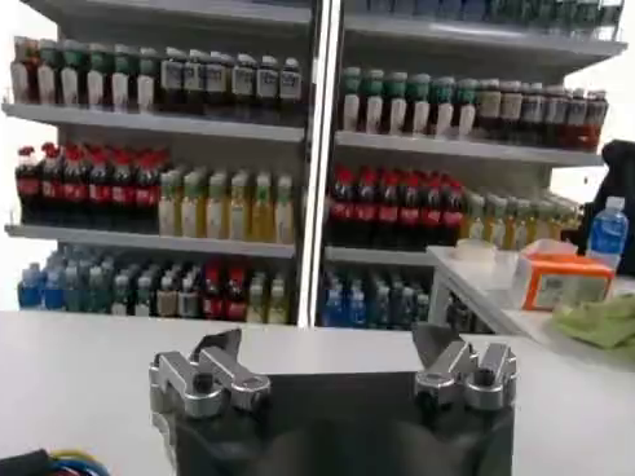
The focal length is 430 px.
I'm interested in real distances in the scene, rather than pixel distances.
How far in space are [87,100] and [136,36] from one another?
36.3cm

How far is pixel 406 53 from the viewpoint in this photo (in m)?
1.508

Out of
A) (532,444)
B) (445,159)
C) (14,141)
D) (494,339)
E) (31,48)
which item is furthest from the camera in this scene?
(14,141)

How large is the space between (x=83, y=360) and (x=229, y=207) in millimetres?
890

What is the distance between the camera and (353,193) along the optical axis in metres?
1.368

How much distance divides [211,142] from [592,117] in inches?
50.96

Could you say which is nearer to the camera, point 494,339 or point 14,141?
point 494,339

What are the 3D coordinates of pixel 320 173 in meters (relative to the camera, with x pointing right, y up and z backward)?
(0.007, 0.176, -1.187)

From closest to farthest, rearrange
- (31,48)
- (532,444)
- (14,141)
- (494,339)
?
(532,444), (494,339), (31,48), (14,141)

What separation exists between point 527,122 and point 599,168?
37.7 cm

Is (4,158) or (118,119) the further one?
(4,158)

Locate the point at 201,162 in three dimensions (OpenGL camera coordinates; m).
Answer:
(-0.441, 0.286, -1.629)

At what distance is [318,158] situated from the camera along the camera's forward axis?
1174 millimetres

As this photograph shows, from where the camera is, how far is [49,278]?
1351 mm

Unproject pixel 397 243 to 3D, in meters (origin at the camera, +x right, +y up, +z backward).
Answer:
(0.261, -0.020, -1.393)

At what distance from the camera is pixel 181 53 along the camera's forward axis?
128.8 centimetres

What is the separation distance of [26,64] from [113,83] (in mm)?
255

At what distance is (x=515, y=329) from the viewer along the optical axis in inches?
28.05

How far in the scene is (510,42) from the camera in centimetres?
131.2

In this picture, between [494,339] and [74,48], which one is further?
[74,48]

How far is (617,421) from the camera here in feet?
1.493

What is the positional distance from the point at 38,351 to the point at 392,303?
1092mm

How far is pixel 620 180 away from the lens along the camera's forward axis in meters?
1.110
